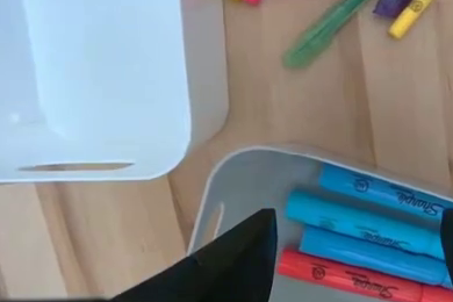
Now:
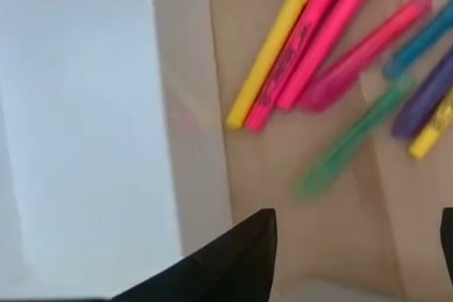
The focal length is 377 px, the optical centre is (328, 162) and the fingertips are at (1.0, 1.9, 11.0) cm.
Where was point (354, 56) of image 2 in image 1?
out of view
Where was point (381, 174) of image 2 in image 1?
[362, 50]
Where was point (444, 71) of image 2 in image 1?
out of view
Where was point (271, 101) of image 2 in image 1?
out of view
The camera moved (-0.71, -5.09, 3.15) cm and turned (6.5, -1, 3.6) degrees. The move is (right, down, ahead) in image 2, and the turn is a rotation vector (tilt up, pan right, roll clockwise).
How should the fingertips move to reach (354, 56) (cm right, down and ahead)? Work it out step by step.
In image 1: out of view, so can't triangulate
Depth ≈ 19.7 cm
Right of the camera = (x - centre x) · depth / focal length = (354 - 328) · 19.7 / 377 = 1.4 cm
Down from the camera = (y - centre y) · depth / focal length = (56 - 162) · 19.7 / 377 = -5.5 cm
Offset = (right, down, depth) - fingertips = (1.4, -5.5, 19.7) - (1.0, 1.9, 11.0) = (0.4, -7.4, 8.7) cm
Between the fingers? no
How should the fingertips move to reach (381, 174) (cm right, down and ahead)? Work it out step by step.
In image 1: (362, 50)
Lens distortion: small
Corrected for the turn = (362, 50) rotated by (-6.5, 1, -3.6) degrees = (362, 93)
Parallax in y = 93 - 174 = -81 px
Pixels from centre = 93 - 162 = -69 px
Depth = (focal length · move down - pixels from centre · move ahead) / parallax = (377 · (-5.09) - (-69) · 3.15) / (-81) = (-1918.93 - (-217.35)) / (-81) = -1701.58 / (-81) = 21.0 cm
Right of the camera = (x - centre x) · depth / focal length = (381 - 328) · 21.0 / 377 = 3.0 cm
Down from the camera = (y - centre y) · depth / focal length = (174 - 162) · 21.0 / 377 = 0.7 cm
Offset = (right, down, depth) - fingertips = (3.0, 0.7, 21.0) - (1.0, 1.9, 11.0) = (2.0, -1.2, 10.0) cm
Between the fingers? no
